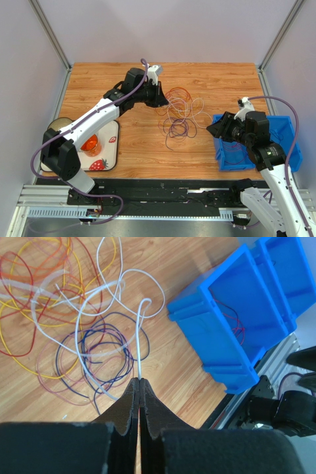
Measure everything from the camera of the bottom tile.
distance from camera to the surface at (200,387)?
I'd say 18.5 inches.
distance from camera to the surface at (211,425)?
I'd say 19.1 inches.
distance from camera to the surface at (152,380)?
I'd say 15.8 inches.
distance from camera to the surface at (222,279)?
I'd say 18.1 inches.
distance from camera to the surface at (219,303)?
I'd say 19.9 inches.
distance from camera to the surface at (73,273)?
I'd say 13.0 inches.
